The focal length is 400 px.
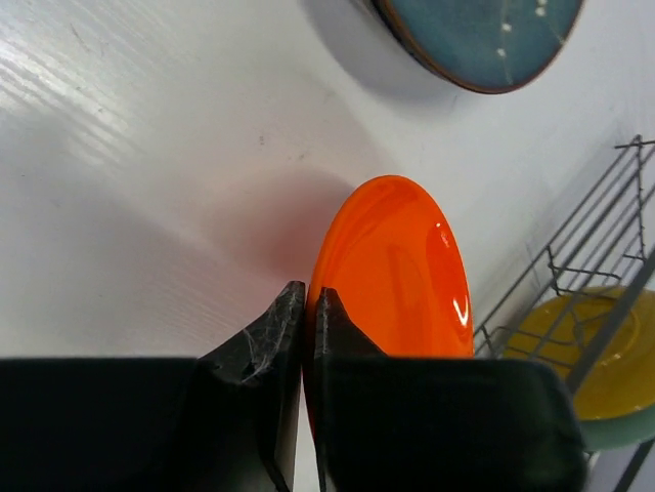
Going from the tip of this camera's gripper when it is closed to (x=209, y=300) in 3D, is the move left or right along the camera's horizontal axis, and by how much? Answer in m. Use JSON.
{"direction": "left", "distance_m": 0.058}

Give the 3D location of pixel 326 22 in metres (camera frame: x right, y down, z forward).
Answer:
(0.000, -0.126, 0.221)

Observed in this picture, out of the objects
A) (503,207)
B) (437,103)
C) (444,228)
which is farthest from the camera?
(503,207)

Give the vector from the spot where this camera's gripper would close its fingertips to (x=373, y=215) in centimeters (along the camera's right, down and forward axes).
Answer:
(2.8, -3.3, 4.4)

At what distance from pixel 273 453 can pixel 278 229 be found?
159mm

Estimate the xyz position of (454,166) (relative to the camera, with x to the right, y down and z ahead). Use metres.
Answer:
(0.098, -0.064, 0.309)

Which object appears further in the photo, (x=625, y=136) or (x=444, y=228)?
(x=625, y=136)

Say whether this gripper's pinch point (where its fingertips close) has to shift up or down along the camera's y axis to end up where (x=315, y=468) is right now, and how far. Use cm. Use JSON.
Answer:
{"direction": "down", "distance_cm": 14.5}

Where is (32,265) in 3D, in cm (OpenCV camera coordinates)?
(-12.5, 0.7, 16.9)

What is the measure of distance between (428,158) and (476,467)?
11.04 inches

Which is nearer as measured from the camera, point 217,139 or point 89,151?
point 89,151

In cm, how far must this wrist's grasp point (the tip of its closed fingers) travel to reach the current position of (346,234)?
3.7

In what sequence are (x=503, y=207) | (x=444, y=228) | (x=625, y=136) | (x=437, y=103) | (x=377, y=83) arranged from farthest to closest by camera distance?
(x=625, y=136) → (x=503, y=207) → (x=437, y=103) → (x=377, y=83) → (x=444, y=228)

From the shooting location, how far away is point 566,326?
0.35 metres

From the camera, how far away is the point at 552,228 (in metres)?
0.42

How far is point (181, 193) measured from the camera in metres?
0.20

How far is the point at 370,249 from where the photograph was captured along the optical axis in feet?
0.64

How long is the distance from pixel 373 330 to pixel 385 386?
16.6 centimetres

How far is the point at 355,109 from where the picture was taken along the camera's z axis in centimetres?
24.4

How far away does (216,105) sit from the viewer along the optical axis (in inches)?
7.76

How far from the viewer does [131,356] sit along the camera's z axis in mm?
201

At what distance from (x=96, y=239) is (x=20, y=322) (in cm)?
4.6

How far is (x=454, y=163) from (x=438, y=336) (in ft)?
0.48

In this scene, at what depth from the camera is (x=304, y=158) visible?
23.2 centimetres

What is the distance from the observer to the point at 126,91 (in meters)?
0.17

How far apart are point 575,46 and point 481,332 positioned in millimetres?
279

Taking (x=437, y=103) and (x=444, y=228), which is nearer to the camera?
(x=444, y=228)
